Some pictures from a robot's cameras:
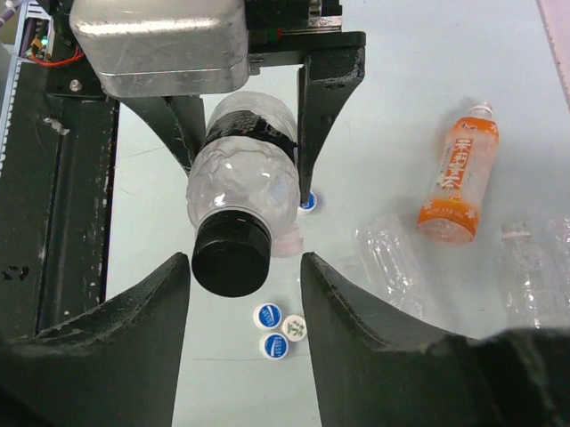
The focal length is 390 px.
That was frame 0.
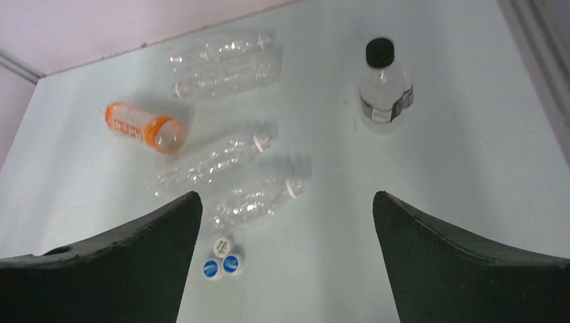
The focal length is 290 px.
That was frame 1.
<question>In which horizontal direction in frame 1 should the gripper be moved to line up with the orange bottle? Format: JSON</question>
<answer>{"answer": "left"}</answer>
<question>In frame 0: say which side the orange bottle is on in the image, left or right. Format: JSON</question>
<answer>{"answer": "right"}</answer>
